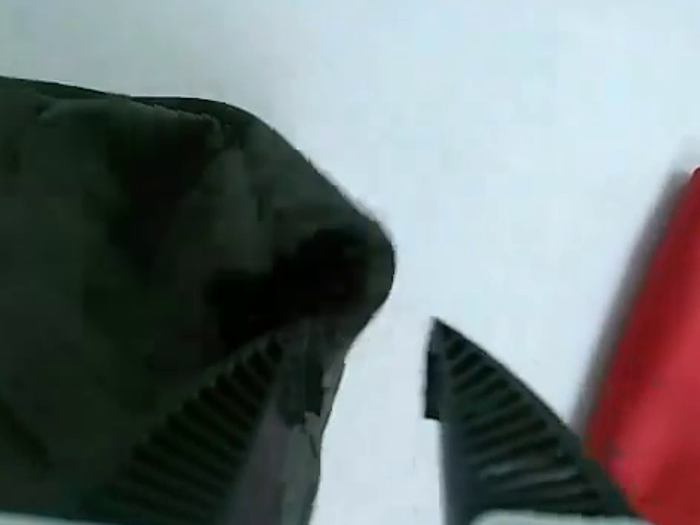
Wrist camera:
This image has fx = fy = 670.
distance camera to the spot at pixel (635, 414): 19.8 centimetres
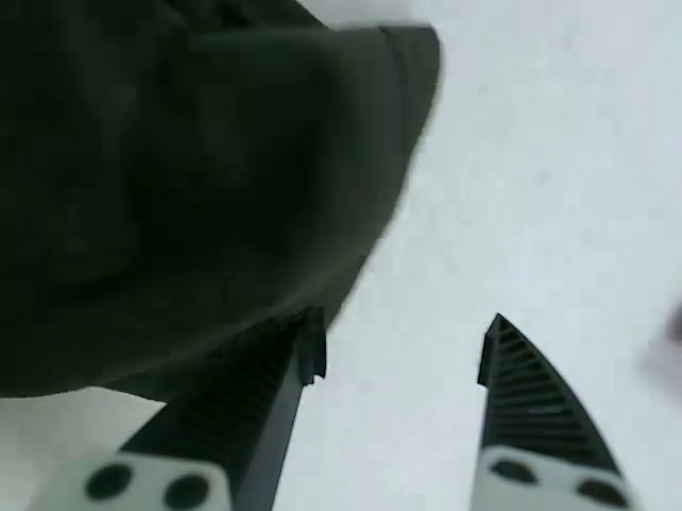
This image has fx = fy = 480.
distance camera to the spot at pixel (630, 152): 17.5 centimetres
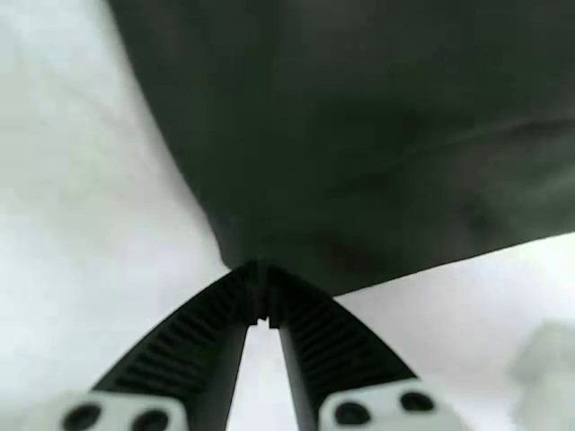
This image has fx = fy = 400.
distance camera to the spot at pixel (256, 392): 19.0 centimetres
